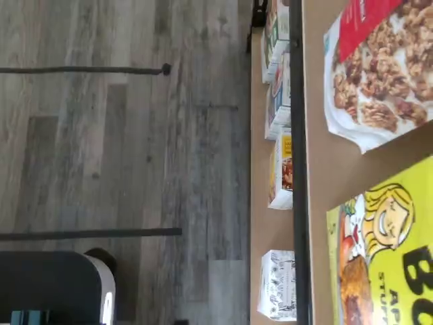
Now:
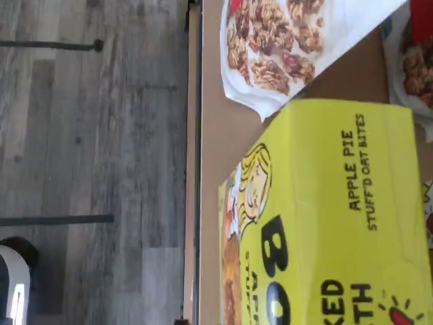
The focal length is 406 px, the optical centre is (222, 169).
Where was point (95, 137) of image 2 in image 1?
[164, 155]
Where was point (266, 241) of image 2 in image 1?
[411, 265]
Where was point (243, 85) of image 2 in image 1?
[349, 123]
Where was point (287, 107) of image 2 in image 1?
[430, 158]
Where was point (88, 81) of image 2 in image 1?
[158, 103]
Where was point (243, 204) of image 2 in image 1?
[371, 232]
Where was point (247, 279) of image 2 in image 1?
[383, 295]
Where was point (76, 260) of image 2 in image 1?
[148, 270]
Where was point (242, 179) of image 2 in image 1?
[368, 210]
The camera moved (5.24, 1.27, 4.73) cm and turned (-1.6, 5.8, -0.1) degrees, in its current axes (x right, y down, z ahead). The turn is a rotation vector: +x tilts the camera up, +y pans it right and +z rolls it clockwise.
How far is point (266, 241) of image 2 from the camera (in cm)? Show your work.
Match in image 1: (411, 265)
Lens distortion: small
Without the rotation = (411, 265) rotated by (1.6, -5.8, 0.1) degrees = (362, 250)
Parallax in x = 362 - 266 = 96 px
Pixels from centre = 362 - 222 = 140 px
Depth = (focal length · move right - pixels from centre · move ahead) / parallax = (406 · 5.24 - 140 · 4.73) / 96 = (2127.44 - 662.2) / 96 = 1465.24 / 96 = 15.3 cm
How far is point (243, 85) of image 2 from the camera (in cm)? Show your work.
Match in image 1: (349, 123)
Lens distortion: small
Without the rotation = (349, 123) rotated by (1.6, -5.8, 0.1) degrees = (306, 113)
Parallax in x = 306 - 243 = 63 px
Pixels from centre = 306 - 222 = 84 px
Depth = (focal length · move right - pixels from centre · move ahead) / parallax = (406 · 5.24 - 84 · 4.73) / 63 = (2127.44 - 397.32) / 63 = 1730.12 / 63 = 27.5 cm
